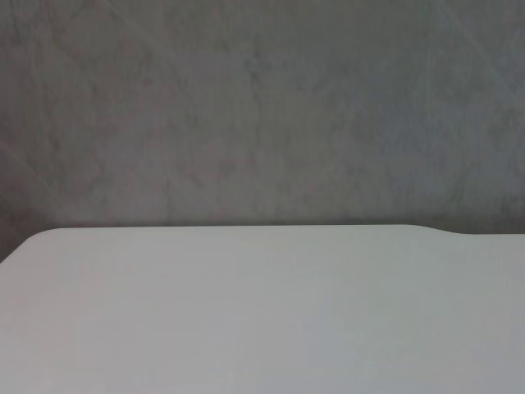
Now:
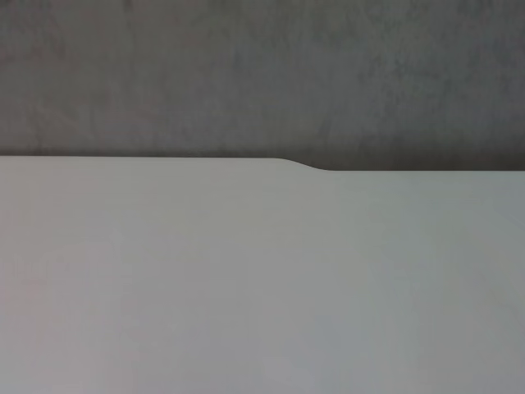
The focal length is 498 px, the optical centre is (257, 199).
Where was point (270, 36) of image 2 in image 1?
[392, 95]
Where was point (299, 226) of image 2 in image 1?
[441, 284]
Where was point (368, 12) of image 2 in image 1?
[495, 63]
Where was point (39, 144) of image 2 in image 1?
[169, 216]
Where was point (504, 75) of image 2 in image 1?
out of view
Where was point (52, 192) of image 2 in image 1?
[180, 253]
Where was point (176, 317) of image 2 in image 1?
[311, 364]
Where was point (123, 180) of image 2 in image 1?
[247, 243]
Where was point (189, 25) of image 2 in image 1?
[311, 90]
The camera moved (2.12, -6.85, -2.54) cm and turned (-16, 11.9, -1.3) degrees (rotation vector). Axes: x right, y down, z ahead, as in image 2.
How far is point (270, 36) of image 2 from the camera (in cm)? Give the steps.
Match in image 1: (392, 95)
Lens distortion: small
With the camera's turn undone = (392, 95) rotated by (16, -11.9, 1.3) degrees = (297, -55)
Parallax in y = -55 − 36 = -91 px
Pixels from centre = -55 − 199 = -254 px
Depth = (focal length × move down − pixels from centre × move ahead) / parallax = (498 × (-6.85) − (-254) × (-2.54)) / (-91) = (-3411.3 − 645.16) / (-91) = -4056.46 / (-91) = 44.6 cm
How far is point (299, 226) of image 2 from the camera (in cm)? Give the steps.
Match in image 1: (441, 284)
Lens distortion: small
With the camera's turn undone = (441, 284) rotated by (16, -11.9, 1.3) degrees = (328, 145)
Parallax in y = 145 − 226 = -81 px
Pixels from centre = 145 − 199 = -54 px
Depth = (focal length × move down − pixels from centre × move ahead) / parallax = (498 × (-6.85) − (-54) × (-2.54)) / (-81) = (-3411.3 − 137.16) / (-81) = -3548.46 / (-81) = 43.8 cm
